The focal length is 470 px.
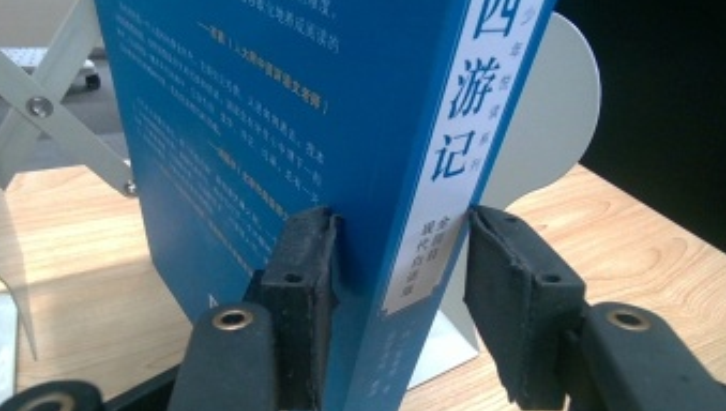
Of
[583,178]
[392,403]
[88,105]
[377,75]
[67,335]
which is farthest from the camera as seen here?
[88,105]

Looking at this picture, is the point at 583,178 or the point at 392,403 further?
the point at 583,178

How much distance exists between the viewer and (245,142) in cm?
12.3

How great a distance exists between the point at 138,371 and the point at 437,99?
20.6cm

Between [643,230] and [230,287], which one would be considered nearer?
[230,287]

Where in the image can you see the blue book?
(326, 123)

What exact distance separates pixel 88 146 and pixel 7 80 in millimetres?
43

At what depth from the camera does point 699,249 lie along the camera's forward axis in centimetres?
39.9

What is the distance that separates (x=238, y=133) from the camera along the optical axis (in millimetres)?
125

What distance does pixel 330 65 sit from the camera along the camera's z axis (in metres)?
0.082

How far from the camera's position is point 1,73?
186 mm

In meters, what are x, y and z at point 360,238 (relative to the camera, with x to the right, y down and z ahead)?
(0.000, 0.006, 0.086)

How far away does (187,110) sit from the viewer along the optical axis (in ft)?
0.526

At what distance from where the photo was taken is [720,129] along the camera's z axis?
2.713ft

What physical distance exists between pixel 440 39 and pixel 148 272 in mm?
245

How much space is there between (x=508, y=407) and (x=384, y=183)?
20.2 cm

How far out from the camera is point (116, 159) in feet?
0.764

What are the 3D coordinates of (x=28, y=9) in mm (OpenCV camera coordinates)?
(-811, -476, 1113)
